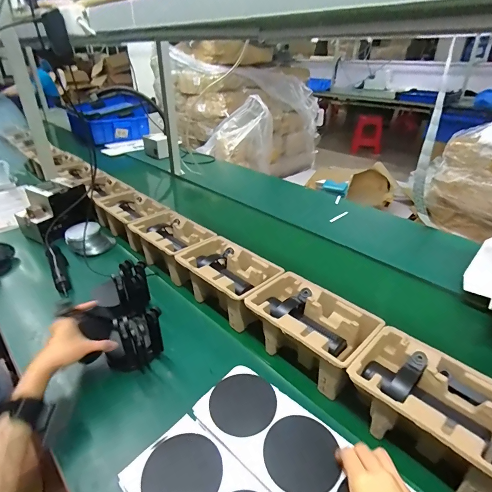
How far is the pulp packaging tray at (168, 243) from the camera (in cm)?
92.7
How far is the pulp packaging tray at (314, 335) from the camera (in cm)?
64.0
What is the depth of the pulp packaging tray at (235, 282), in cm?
78.2
